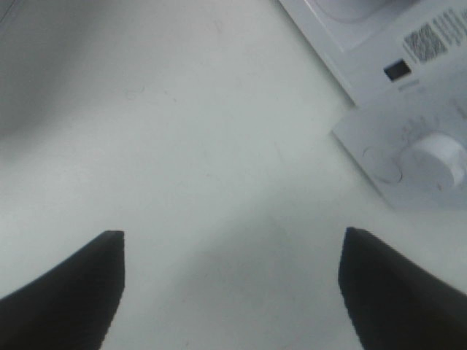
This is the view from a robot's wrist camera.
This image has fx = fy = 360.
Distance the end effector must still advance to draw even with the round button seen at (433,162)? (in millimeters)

114 millimeters in the pointing direction.

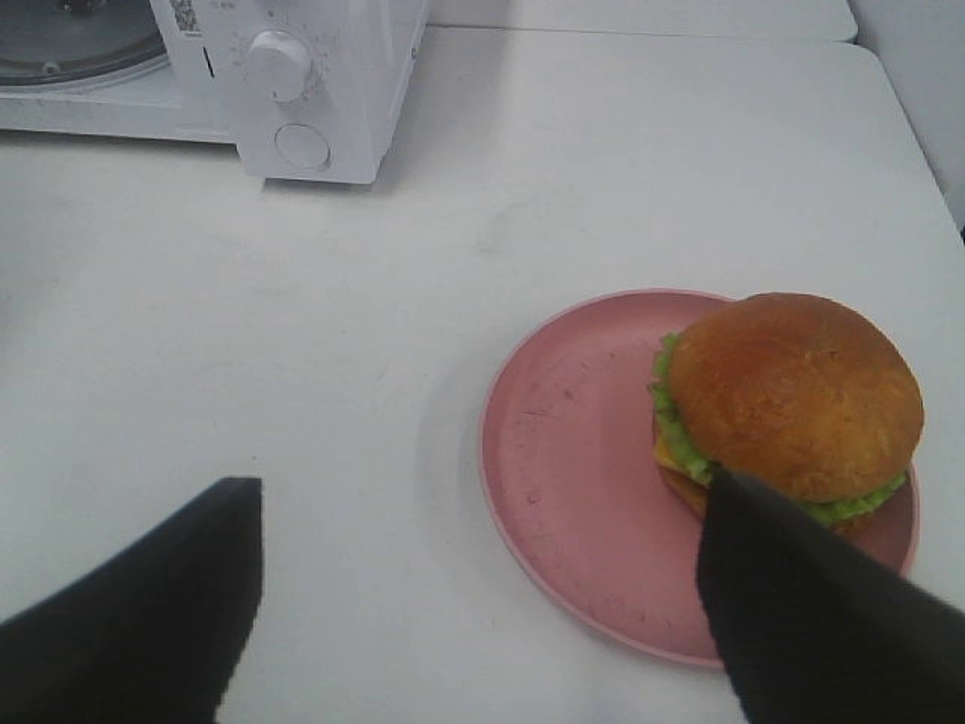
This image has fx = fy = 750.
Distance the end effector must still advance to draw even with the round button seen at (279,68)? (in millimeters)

365 millimeters in the pointing direction.

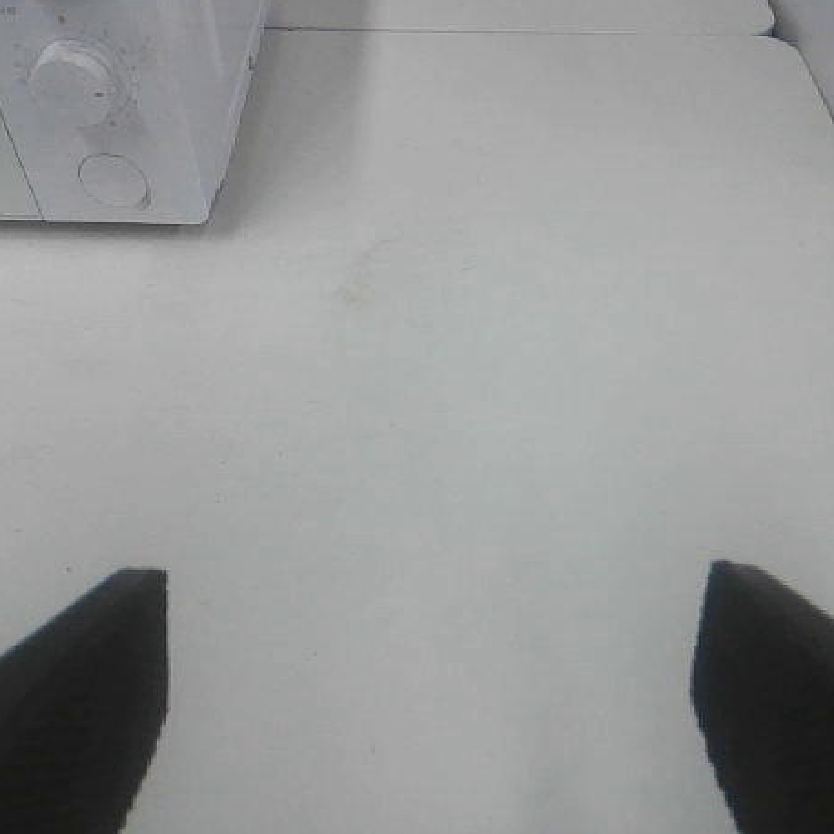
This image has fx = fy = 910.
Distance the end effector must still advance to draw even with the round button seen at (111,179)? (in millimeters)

400 millimeters in the pointing direction.

